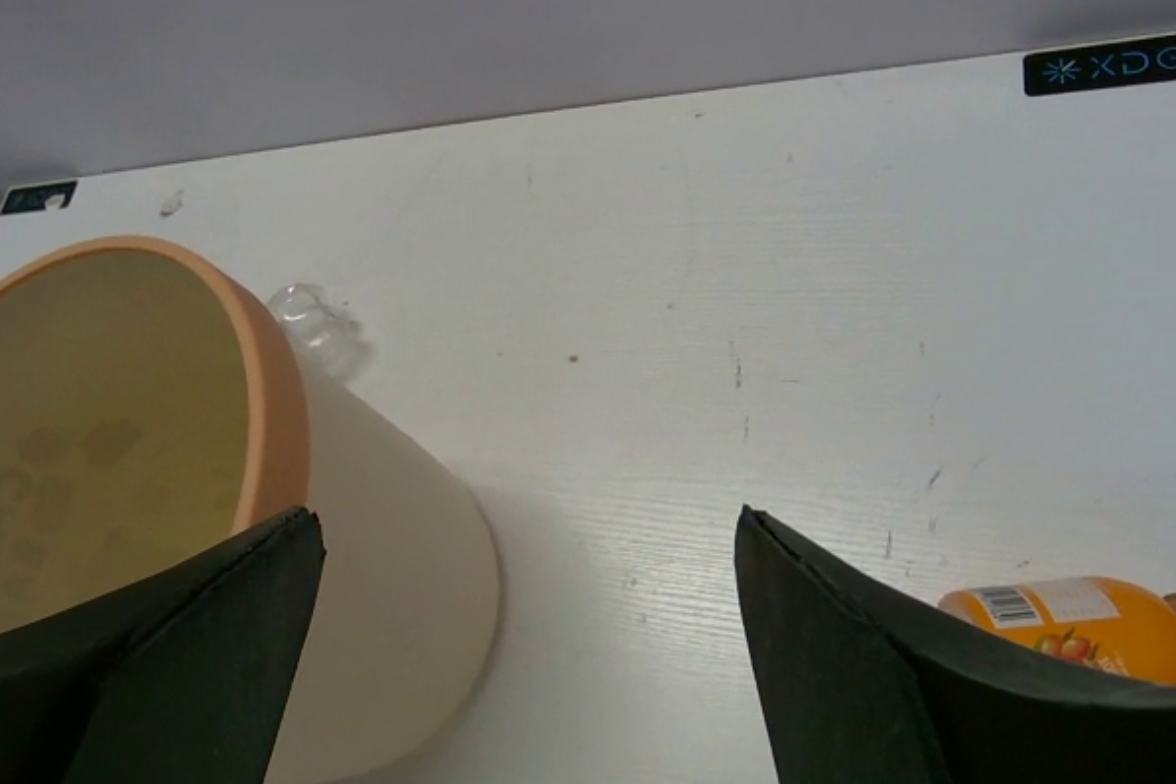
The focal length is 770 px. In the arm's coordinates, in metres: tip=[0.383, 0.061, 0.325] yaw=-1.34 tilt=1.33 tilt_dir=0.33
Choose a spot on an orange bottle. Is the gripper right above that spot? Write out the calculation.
Orange bottle: pixel (1104, 625)
Going straight down, the gripper lands at: (745, 695)
Error right in the image ≈ 0.157 m
Error up in the image ≈ 0.017 m
Image right, in the arm's axes = (cos(yaw), sin(yaw)) = (cos(-1.34), sin(-1.34)) = (0.229, -0.973)
Image up, in the arm's axes = (-sin(yaw), cos(yaw)) = (0.973, 0.229)
Move = error right × image right + error up × image up = 0.157 × (0.229, -0.973) + 0.017 × (0.973, 0.229) = (0.052, -0.149) m
New position = tip + move = (0.383, 0.061) + (0.052, -0.149) = (0.435, -0.088) m
Length of the move = √(0.052² + (-0.149)²) = 0.158 m
Lined up (within 0.02 m)? 0.158 ≥ 0.02, so no
